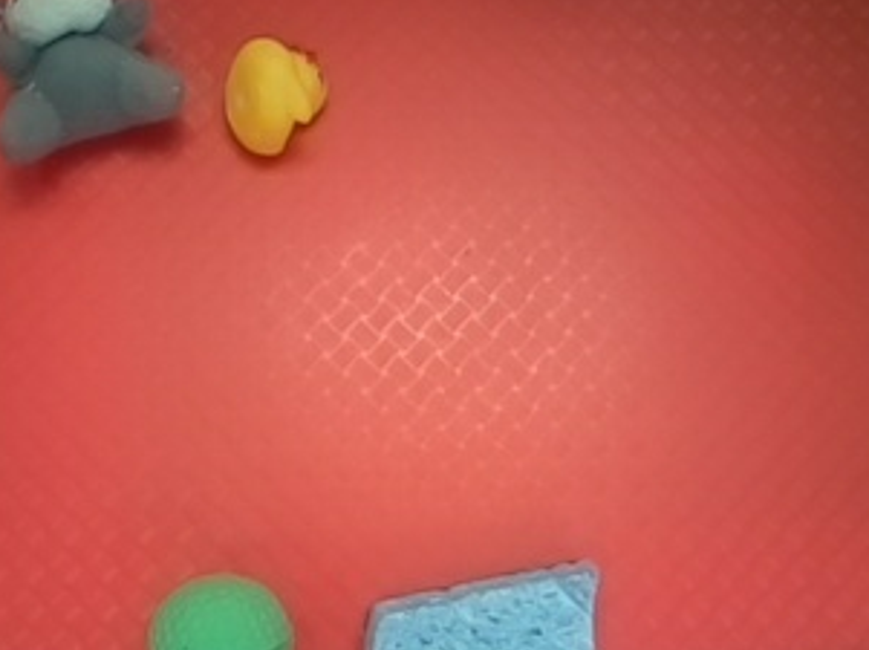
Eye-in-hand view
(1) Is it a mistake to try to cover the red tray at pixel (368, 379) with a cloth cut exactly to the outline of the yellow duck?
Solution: yes
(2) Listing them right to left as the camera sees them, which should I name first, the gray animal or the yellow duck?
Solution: the yellow duck
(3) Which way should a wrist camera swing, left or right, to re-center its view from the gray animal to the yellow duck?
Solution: right
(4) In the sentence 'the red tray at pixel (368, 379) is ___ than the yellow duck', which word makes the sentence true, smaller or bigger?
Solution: bigger
